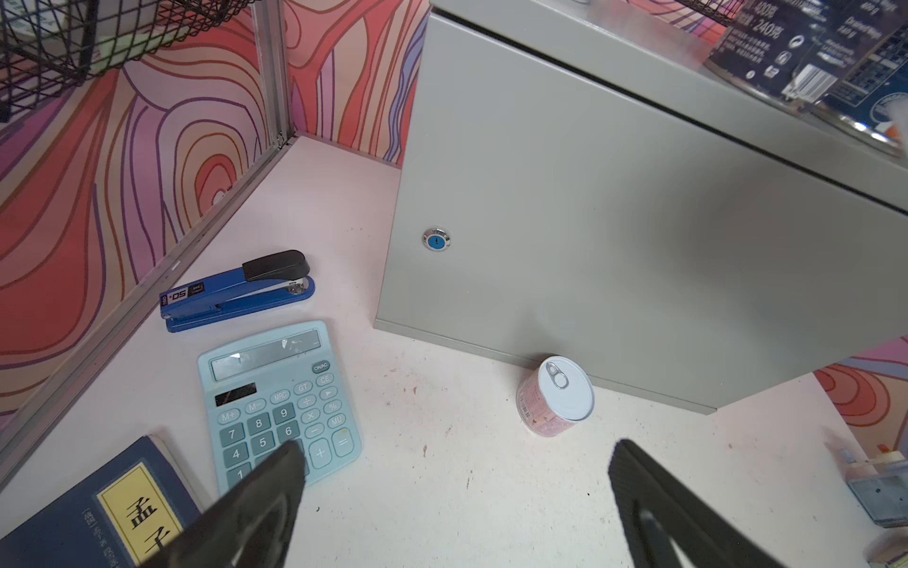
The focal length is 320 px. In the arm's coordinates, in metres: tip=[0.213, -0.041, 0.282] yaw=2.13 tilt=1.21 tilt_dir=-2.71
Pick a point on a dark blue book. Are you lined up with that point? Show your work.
Dark blue book: at (111, 521)
Spot straight below the gripper: (358, 541)
Error right in the picture ≈ -0.187 m
Error up in the picture ≈ 0.008 m
Picture right, in the arm's axes = (cos(yaw), sin(yaw)) = (cos(2.13), sin(2.13)) = (-0.531, 0.848)
Picture up, in the arm's axes = (-sin(yaw), cos(yaw)) = (-0.848, -0.531)
Move = error right × picture right + error up × picture up = -0.187 × (-0.531, 0.848) + 0.008 × (-0.848, -0.531) = (0.093, -0.163) m
New position = tip + move = (0.213, -0.041) + (0.093, -0.163) = (0.306, -0.204) m
Length of the move = √(0.093² + (-0.163)²) = 0.188 m
Lined up (within 0.02 m)? 0.188 ≥ 0.02, so no
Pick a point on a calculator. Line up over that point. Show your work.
Calculator: at (272, 381)
Spot straight below the gripper: (358, 541)
Error right in the picture ≈ -0.110 m
Error up in the picture ≈ 0.117 m
Picture right, in the arm's axes = (cos(yaw), sin(yaw)) = (cos(2.13), sin(2.13)) = (-0.531, 0.848)
Picture up, in the arm's axes = (-sin(yaw), cos(yaw)) = (-0.848, -0.531)
Move = error right × picture right + error up × picture up = -0.110 × (-0.531, 0.848) + 0.117 × (-0.848, -0.531) = (-0.041, -0.155) m
New position = tip + move = (0.213, -0.041) + (-0.041, -0.155) = (0.172, -0.196) m
Length of the move = √((-0.041)² + (-0.155)²) = 0.160 m
Already lined up (within 0.02 m)? 0.160 ≥ 0.02, so no
